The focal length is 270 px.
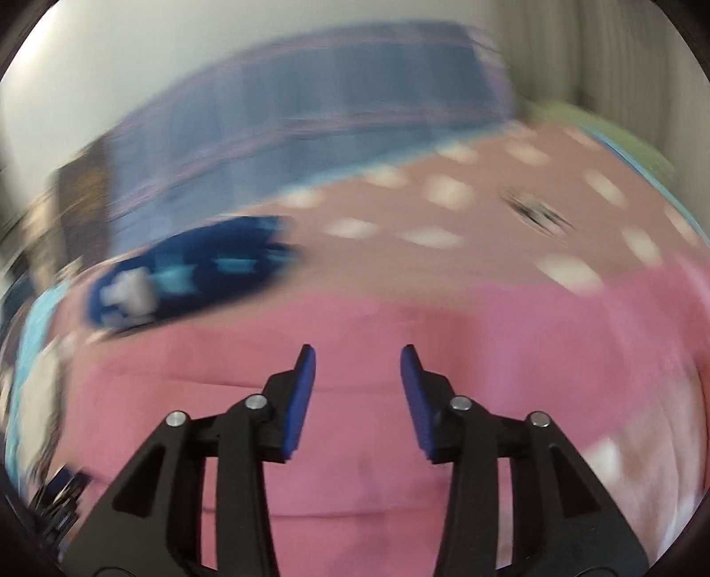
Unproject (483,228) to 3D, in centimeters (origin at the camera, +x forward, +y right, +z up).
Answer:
(34.8, 17.9, 7.5)

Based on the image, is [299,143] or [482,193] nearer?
[482,193]

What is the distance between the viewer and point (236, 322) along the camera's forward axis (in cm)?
27.3

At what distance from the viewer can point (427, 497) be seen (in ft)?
0.41

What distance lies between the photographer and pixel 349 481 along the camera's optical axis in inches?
5.76

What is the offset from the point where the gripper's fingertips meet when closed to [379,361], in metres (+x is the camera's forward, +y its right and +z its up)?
(0.077, 0.017, -0.026)

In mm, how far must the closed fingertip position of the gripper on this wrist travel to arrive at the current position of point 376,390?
75

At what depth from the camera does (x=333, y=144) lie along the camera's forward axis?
2.275 feet

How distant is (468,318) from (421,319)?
41mm

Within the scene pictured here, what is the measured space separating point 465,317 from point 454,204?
306 mm

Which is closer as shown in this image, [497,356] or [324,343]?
[497,356]

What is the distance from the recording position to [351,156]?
0.70m

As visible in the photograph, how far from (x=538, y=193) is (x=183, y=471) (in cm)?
53.4

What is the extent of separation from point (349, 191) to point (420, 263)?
36.2cm

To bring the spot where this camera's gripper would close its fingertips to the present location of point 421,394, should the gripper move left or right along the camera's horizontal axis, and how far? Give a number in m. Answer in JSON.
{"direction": "right", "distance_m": 0.021}

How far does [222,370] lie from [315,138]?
0.67 meters

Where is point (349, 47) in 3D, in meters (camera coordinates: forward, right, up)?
(0.633, -0.020, 0.752)

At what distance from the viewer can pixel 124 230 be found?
680mm

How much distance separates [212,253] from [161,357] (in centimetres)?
13.9

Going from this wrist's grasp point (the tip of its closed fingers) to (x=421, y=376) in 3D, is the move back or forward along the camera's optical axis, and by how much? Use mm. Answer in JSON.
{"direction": "back", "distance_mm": 35}

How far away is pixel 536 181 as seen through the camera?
15.60 inches

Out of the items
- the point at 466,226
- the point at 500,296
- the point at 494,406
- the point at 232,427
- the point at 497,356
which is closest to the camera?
the point at 232,427

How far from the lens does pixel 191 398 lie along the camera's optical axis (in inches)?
8.15

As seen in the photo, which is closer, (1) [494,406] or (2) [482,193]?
(1) [494,406]

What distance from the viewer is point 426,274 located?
267 millimetres

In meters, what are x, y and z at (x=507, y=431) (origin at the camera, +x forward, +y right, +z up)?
(0.065, 0.047, -0.046)

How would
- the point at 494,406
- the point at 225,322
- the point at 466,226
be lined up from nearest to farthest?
the point at 494,406 < the point at 225,322 < the point at 466,226
